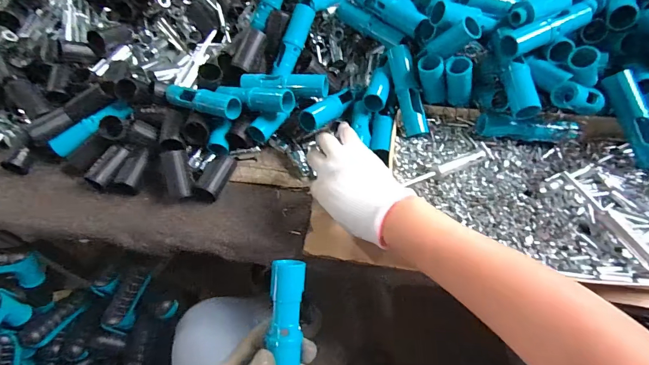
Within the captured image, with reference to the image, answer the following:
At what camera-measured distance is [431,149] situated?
472mm

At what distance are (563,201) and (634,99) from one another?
0.527 ft

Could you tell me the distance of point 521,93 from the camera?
426mm

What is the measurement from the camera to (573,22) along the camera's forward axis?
43.6 centimetres

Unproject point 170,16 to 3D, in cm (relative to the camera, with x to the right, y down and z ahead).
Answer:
(-27.0, -29.0, 63.1)

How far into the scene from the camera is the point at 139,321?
0.60m

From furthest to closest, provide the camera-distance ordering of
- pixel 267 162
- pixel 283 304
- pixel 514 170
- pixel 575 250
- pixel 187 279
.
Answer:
pixel 187 279, pixel 267 162, pixel 514 170, pixel 575 250, pixel 283 304

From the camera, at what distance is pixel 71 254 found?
56.8 cm

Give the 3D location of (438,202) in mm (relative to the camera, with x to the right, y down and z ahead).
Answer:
(128, 23, 407)

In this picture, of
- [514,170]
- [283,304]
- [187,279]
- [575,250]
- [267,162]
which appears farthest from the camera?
[187,279]

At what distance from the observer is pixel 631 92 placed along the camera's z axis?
1.428 feet

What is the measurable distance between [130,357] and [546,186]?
66.0 cm

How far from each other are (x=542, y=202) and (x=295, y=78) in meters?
0.34

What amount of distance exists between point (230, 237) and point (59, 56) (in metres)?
0.41

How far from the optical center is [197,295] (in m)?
0.67

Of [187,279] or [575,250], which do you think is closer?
[575,250]

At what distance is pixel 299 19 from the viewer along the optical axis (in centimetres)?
52.1

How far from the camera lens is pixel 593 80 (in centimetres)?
44.3

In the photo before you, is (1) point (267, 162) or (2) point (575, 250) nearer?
(2) point (575, 250)

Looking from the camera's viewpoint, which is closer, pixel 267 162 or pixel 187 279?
pixel 267 162

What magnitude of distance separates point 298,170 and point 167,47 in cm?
35.4

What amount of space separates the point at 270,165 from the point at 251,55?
15.8 cm

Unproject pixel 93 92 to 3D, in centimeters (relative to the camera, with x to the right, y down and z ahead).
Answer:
(-34.8, -13.6, 54.3)
